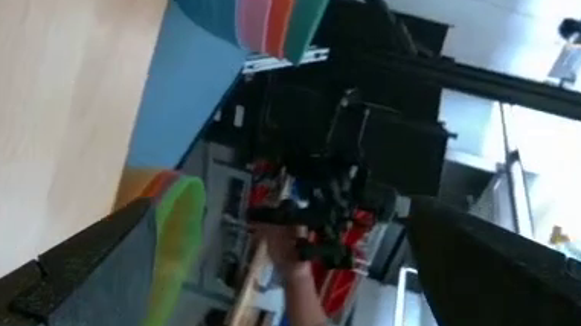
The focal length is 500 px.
Q1. which one closer to camera, the point at [266, 93] or the point at [293, 218]?
A1. point at [293, 218]

Q2. The point at [314, 169] — depth (m)?
A2. 0.871

Q3. Give the 3D distance separating the point at [293, 218] and the point at [38, 166]. Use m.
A3. 0.595

Q4. Does the point at [157, 207] sit beyond the 0.42 m mark from the camera? Reply YES or NO.
A4. NO

Q5. What depth would a depth sensor at the camera report for the point at [488, 125] (m)?
A5. 2.985

Q6. Checking: how far is the point at [256, 136] from my camera right now (m)?
A6. 0.924

